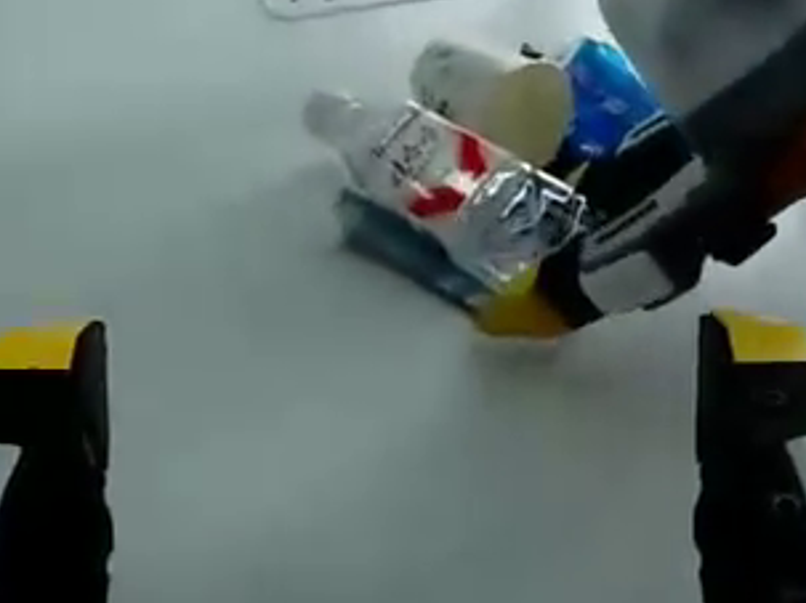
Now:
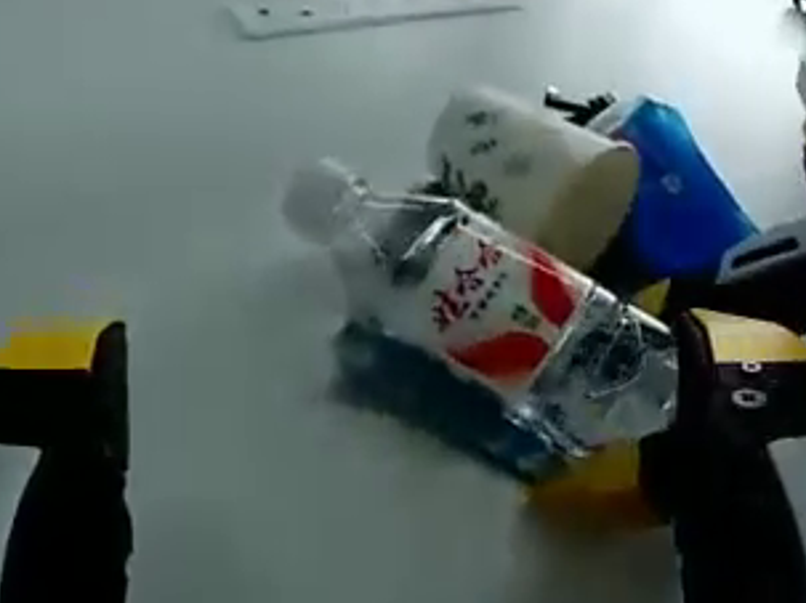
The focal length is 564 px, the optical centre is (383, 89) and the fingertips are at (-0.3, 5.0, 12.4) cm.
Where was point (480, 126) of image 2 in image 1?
[445, 59]
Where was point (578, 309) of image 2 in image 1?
[489, 167]
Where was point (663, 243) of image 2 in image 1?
[597, 144]
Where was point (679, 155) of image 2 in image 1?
[618, 83]
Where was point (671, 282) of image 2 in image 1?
[589, 163]
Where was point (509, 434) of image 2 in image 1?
[455, 274]
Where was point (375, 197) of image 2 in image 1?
[365, 109]
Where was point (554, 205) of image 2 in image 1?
[487, 103]
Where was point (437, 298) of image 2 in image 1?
[393, 167]
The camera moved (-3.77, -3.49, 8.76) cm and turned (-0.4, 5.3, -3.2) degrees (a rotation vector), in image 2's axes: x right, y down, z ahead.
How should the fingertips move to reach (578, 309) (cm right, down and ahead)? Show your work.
Match in image 1: (489, 167)
Lens distortion: too large to triangulate
Depth ≈ 16.5 cm
Right of the camera ≈ 6.3 cm
Down from the camera ≈ 7.1 cm
From the fingertips = (right, down, depth) - fingertips = (6.3, 7.1, 16.5) - (-0.3, 5.0, 12.4) = (6.6, 2.1, 4.1) cm
Between the fingers? no
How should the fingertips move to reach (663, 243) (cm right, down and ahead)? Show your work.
Match in image 1: (597, 144)
Lens distortion: too large to triangulate
Depth ≈ 24.2 cm
Right of the camera ≈ 13.5 cm
Down from the camera ≈ 7.4 cm
From the fingertips = (right, down, depth) - fingertips = (13.5, 7.4, 24.2) - (-0.3, 5.0, 12.4) = (13.8, 2.4, 11.8) cm
Between the fingers? no
